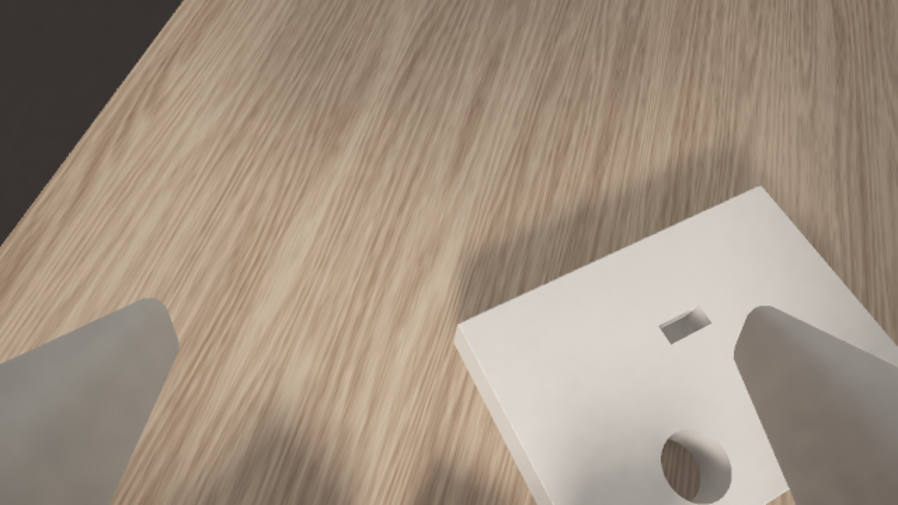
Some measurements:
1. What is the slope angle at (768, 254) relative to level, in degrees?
0°
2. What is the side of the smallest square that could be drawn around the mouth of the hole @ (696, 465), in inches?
0.9 in
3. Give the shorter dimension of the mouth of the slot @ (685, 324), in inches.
0.3 in
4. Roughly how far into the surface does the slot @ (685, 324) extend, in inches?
0.5 in
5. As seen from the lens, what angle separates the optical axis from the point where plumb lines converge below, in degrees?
27°
